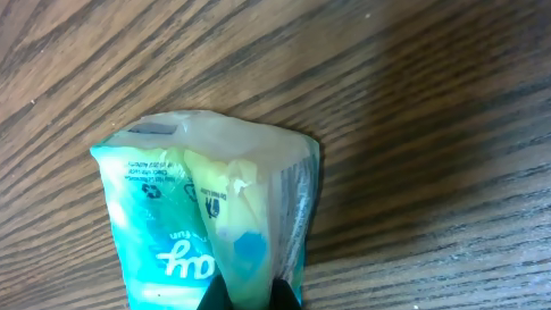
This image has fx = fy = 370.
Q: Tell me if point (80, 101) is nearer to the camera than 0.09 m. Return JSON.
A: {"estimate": false}
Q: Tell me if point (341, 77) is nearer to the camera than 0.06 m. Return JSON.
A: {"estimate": false}
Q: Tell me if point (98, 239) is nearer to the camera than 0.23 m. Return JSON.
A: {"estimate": true}
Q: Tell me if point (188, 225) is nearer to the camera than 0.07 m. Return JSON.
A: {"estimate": false}
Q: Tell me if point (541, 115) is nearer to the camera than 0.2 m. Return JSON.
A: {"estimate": true}
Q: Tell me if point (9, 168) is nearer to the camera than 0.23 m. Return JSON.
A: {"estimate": true}
